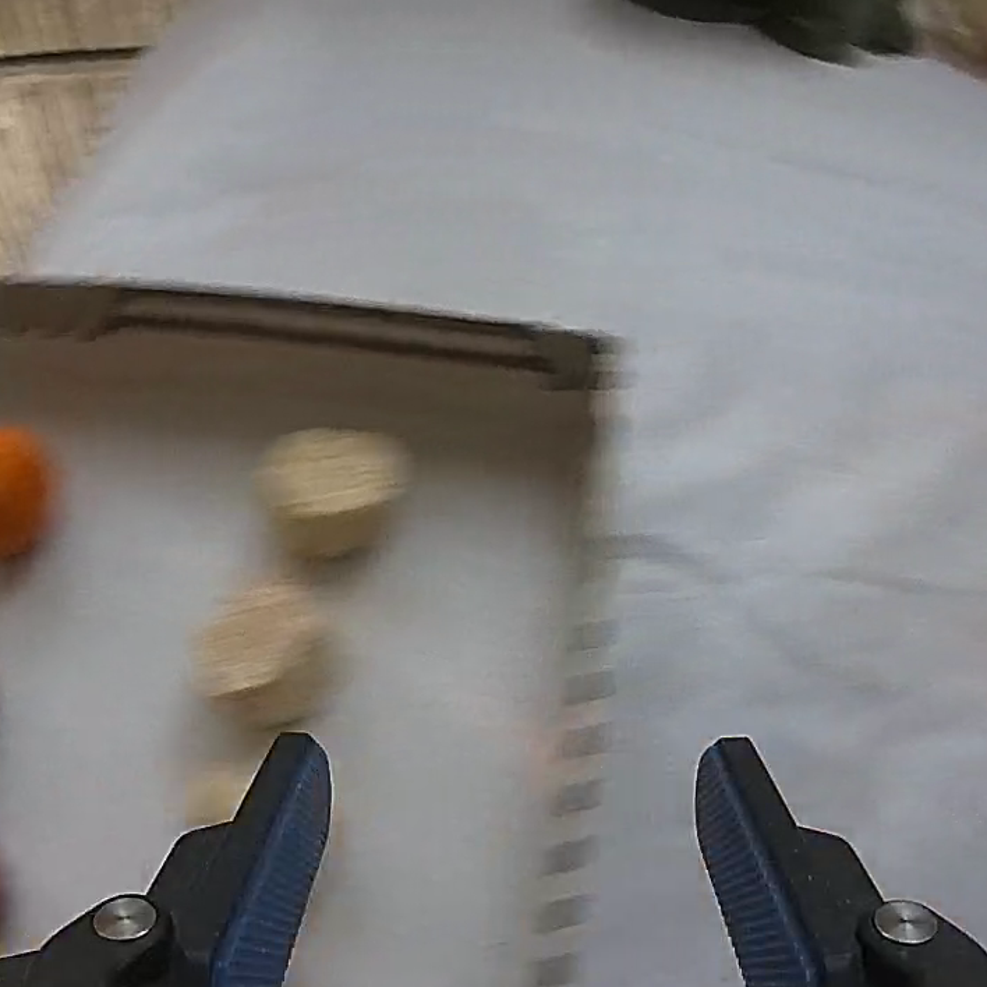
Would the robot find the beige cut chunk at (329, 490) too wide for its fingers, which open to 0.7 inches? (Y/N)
Y.
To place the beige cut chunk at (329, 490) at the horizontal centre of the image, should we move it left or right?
Right.
